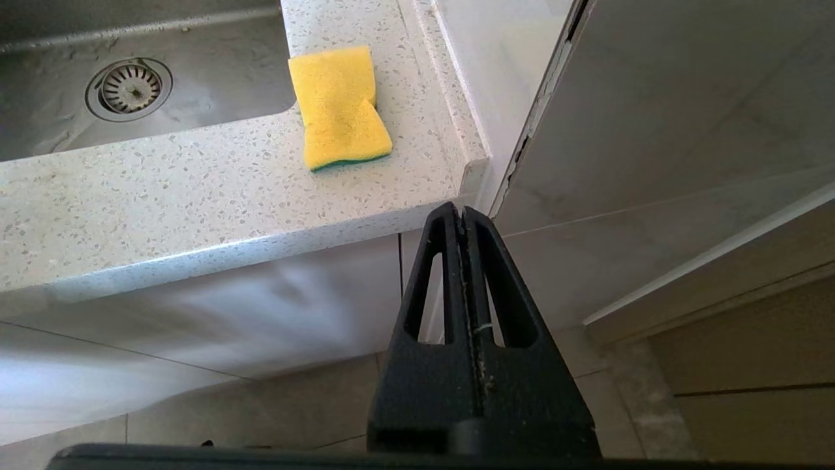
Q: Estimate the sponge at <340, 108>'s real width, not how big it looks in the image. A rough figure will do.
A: approximately 2 inches
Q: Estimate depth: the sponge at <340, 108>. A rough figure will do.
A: approximately 12 inches
